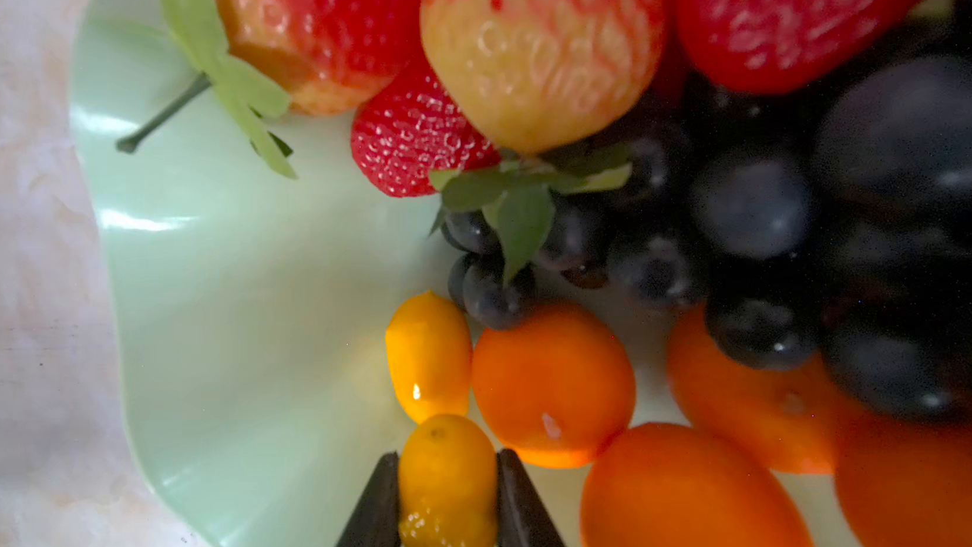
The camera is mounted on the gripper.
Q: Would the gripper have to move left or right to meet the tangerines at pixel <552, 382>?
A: right
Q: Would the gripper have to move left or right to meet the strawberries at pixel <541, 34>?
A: right
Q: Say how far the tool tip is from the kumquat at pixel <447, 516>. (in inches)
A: 0.6 inches
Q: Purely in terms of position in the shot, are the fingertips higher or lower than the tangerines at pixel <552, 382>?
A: lower
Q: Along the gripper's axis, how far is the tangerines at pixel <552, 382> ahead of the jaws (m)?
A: 0.010 meters
